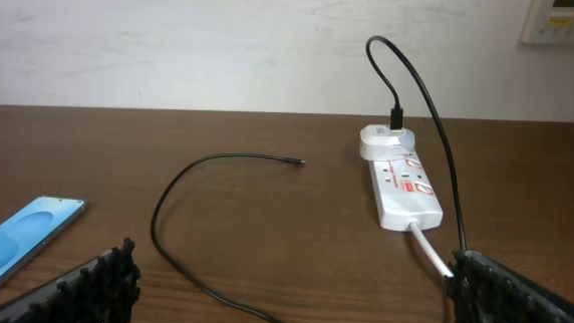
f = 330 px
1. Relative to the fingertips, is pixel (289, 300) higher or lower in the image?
lower
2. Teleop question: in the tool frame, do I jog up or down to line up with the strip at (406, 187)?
down
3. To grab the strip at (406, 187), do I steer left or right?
right
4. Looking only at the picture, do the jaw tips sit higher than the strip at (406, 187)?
no
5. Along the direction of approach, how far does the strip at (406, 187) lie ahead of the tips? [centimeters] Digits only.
25.1
